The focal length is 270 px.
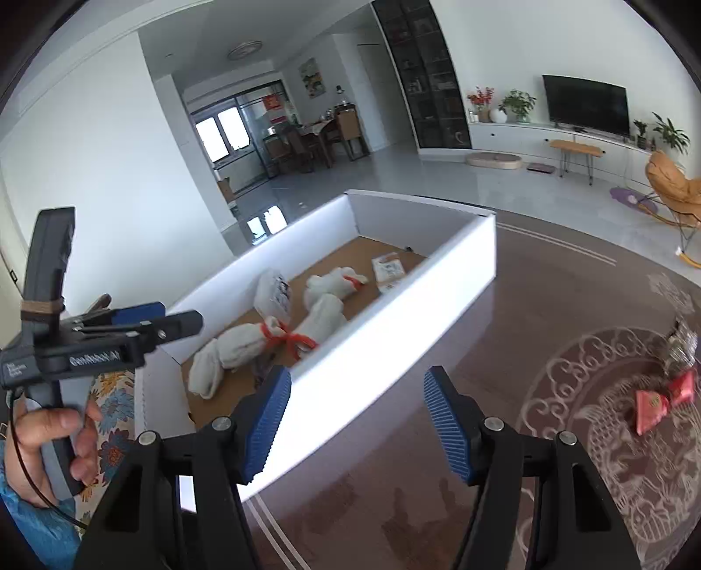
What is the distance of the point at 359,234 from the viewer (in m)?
0.555

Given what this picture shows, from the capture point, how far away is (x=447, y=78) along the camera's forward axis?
6.849ft

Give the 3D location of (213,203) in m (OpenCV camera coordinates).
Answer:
(-1.741, -1.204, 2.837)

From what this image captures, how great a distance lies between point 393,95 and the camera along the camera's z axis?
349.8cm

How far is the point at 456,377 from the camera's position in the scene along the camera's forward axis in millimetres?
257

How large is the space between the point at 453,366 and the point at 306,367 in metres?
0.159

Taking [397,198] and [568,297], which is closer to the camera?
[568,297]

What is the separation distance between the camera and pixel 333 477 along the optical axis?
0.213 metres

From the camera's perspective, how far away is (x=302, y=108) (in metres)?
4.257

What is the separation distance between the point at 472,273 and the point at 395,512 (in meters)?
0.262

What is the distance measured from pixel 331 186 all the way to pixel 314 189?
0.245 metres

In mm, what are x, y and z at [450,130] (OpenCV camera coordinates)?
(1118, -2003, 2555)

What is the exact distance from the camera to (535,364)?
232mm

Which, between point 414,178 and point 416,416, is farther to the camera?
point 414,178

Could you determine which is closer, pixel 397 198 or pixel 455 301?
pixel 455 301

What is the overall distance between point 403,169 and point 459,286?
296.0 centimetres

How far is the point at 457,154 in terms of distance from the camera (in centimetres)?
266.3

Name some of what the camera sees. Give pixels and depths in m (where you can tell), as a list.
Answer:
- dark brown table [546, 297]: 0.287 m
- patterned mat [613, 420]
